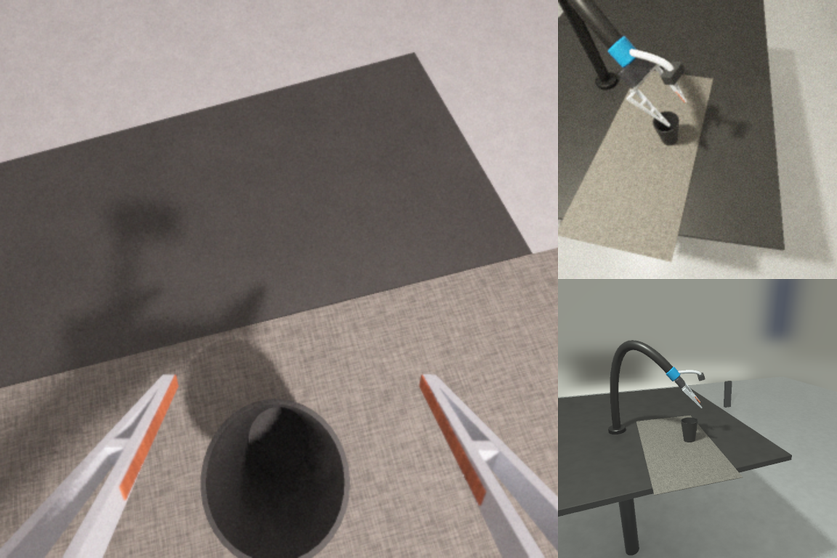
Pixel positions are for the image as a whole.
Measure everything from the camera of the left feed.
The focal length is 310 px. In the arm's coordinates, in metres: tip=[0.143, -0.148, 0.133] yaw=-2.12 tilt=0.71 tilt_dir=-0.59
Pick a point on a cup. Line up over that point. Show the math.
Cup: at (275, 481)
Spot straight below the gripper: (289, 373)
Error right in the image ≈ -0.012 m
Error up in the image ≈ -0.084 m
Image right, in the arm's axes = (cos(yaw), sin(yaw)) = (cos(-2.12), sin(-2.12)) = (-0.522, -0.853)
Image up, in the arm's axes = (-sin(yaw), cos(yaw)) = (0.853, -0.522)
Move = error right × image right + error up × image up = -0.012 × (-0.522, -0.853) + (-0.084) × (0.853, -0.522) = (-0.065, 0.054) m
Target = tip + move = (0.143, -0.148) + (-0.065, 0.054) = (0.078, -0.094) m
Distance to move = √((-0.065)² + 0.054²) = 0.085 m
Already lined up (within 0.02 m)? 0.085 ≥ 0.02, so no
